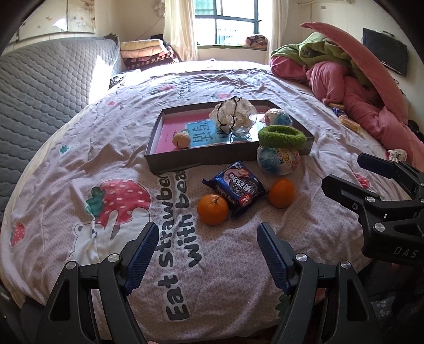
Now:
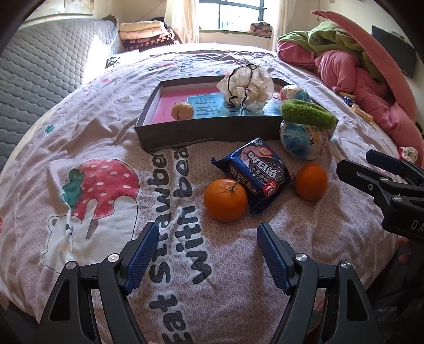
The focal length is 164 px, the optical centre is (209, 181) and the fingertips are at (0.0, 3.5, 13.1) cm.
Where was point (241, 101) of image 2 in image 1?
[229, 127]
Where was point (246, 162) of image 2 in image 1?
[227, 181]
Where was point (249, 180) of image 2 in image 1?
[229, 194]
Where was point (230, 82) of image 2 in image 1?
[219, 113]
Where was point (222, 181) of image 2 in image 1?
[209, 195]
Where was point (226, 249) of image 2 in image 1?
[212, 243]
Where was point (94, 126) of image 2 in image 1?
[108, 150]
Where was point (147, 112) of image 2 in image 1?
[153, 141]
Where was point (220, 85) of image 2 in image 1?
[211, 115]
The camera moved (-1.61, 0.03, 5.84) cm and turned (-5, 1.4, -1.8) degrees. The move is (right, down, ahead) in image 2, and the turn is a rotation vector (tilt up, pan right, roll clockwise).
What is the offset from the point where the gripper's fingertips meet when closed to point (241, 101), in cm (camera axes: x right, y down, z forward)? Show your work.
In image 1: (229, 127)
Lens distortion: too large to triangulate
Depth by eye ≈ 24.2 cm
Right of the camera ≈ 5.1 cm
Down from the camera ≈ -13.2 cm
From the fingertips = (right, down, depth) - fingertips = (5.1, -13.2, 24.2) - (0.0, 3.5, 13.1) = (5.1, -16.7, 11.1) cm
Between the fingers? no
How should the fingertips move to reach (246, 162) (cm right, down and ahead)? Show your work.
In image 1: (227, 181)
Lens distortion: small
Corrected for the turn = (227, 181) rotated by (5, -1.4, 1.8) degrees = (223, 167)
Disparity in x = 223 - 246 = -23 px
Pixels from centre = 223 - 209 = 14 px
Depth = (focal length × move right - pixels from centre × move ahead) / disparity = (164 × (-1.61) - 14 × 5.84) / (-23) = (-264.04 - 81.76) / (-23) = -345.8 / (-23) = 15.0 cm
Right of the camera = (x - centre x) × depth / focal length = (246 - 209) × 15.0 / 164 = 3.4 cm
Down from the camera = (y - centre y) × depth / focal length = (162 - 181) × 15.0 / 164 = -1.7 cm
From the fingertips = (right, down, depth) - fingertips = (3.4, -1.7, 15.0) - (0.0, 3.5, 13.1) = (3.4, -5.2, 1.9) cm
Between the fingers? no
